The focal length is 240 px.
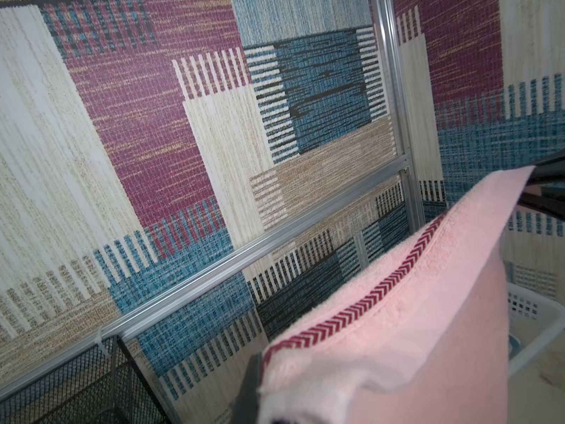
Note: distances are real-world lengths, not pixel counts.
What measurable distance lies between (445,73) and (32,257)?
852 mm

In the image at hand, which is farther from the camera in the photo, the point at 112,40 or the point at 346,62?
the point at 346,62

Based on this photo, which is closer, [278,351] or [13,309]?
[278,351]

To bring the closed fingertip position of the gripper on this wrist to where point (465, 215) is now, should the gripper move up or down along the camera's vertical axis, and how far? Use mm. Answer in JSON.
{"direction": "up", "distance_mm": 46}

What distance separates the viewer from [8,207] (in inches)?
11.08

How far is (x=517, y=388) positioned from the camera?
49.6 centimetres

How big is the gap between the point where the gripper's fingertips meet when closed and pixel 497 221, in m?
0.179

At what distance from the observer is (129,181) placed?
35.4 cm

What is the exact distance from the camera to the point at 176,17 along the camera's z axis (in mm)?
356

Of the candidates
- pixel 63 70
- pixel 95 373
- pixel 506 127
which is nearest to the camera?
pixel 63 70

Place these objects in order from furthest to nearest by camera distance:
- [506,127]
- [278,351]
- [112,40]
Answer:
[506,127], [112,40], [278,351]

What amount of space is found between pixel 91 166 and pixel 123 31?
0.190 metres

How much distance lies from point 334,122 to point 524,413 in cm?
62.1

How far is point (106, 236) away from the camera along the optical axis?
0.349 metres

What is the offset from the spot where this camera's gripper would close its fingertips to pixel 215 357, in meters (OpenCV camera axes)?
(-0.132, 0.229, 0.390)

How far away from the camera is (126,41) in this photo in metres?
0.325

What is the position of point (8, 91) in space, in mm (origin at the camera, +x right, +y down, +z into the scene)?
(-343, -141, 266)

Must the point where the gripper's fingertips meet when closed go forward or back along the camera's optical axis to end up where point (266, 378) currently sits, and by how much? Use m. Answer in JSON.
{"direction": "back", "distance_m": 0.020}

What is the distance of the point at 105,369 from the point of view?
13.65 inches

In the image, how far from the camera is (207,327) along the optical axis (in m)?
0.468

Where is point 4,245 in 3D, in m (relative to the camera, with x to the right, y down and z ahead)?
(-0.366, 0.042, 0.285)

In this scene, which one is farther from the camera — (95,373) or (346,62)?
(346,62)

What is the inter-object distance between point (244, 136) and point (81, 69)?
257mm

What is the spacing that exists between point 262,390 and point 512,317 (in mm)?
736

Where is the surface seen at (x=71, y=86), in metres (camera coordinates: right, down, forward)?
(-0.289, -0.161, 0.298)

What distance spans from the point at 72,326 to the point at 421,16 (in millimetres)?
895

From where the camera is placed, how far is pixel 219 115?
0.417 metres
